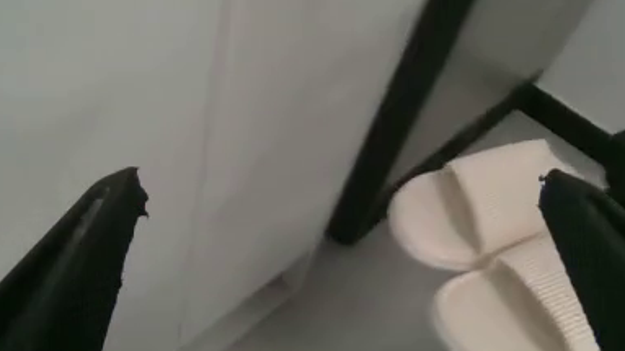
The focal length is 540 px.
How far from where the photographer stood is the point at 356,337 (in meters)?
0.784

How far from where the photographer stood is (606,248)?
0.324 ft

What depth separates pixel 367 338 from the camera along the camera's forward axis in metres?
0.785

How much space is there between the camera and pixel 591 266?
0.340ft
